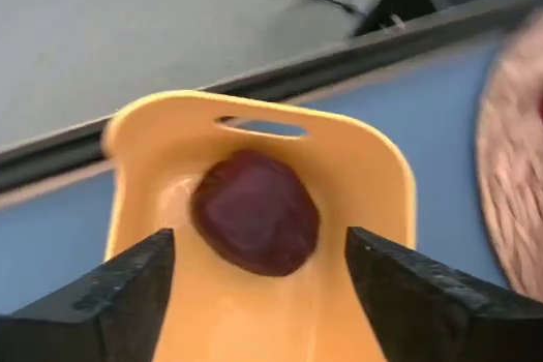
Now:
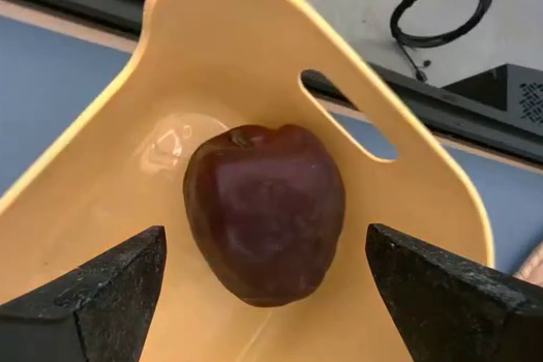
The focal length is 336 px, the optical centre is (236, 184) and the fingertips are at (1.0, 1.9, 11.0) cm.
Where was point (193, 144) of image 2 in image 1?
[188, 196]
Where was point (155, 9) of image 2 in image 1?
[116, 139]
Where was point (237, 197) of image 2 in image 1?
[225, 218]
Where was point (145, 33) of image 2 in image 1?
[118, 155]
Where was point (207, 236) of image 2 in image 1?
[227, 253]
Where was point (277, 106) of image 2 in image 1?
[218, 143]
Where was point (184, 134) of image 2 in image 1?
[179, 195]
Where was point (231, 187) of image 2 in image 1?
[218, 214]
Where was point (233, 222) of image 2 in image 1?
[232, 235]
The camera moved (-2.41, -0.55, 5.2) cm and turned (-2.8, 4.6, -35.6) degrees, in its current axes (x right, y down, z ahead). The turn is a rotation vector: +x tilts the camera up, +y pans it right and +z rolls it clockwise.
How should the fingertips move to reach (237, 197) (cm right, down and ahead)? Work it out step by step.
Match in image 1: (225, 218)
Lens distortion: small
Without the rotation = (225, 218) rotated by (2.8, -4.6, 35.6) degrees = (187, 182)
Disparity in x = 187 − 237 = -50 px
Pixels from centre = 187 − 236 = -49 px
Depth = (focal length × move right − pixels from centre × move ahead) / disparity = (336 × (-2.41) − (-49) × 5.2) / (-50) = (-809.76 − (-254.8)) / (-50) = -554.96 / (-50) = 11.1 cm
Right of the camera = (x − centre x) × depth / focal length = (237 − 236) × 11.1 / 336 = 0.0 cm
Down from the camera = (y − centre y) × depth / focal length = (197 − 184) × 11.1 / 336 = 0.4 cm
From the fingertips = (right, down, depth) − fingertips = (0.0, 0.4, 11.1) − (1.0, 1.9, 11.0) = (-1.0, -1.5, 0.1) cm
Between the fingers? maybe
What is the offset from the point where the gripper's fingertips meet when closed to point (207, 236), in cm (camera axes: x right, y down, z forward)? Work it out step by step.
Match in image 1: (227, 253)
Lens distortion: small
Without the rotation = (227, 253) rotated by (2.8, -4.6, 35.6) degrees = (168, 211)
Disparity in x = 168 − 207 = -39 px
Pixels from centre = 168 − 236 = -68 px
Depth = (focal length × move right − pixels from centre × move ahead) / disparity = (336 × (-2.41) − (-68) × 5.2) / (-39) = (-809.76 − (-353.6)) / (-39) = -456.16 / (-39) = 11.7 cm
Right of the camera = (x − centre x) × depth / focal length = (207 − 236) × 11.7 / 336 = -1.0 cm
Down from the camera = (y − centre y) × depth / focal length = (236 − 184) × 11.7 / 336 = 1.8 cm
From the fingertips = (right, down, depth) − fingertips = (-1.0, 1.8, 11.7) − (1.0, 1.9, 11.0) = (-2.0, -0.1, 0.7) cm
Between the fingers? maybe
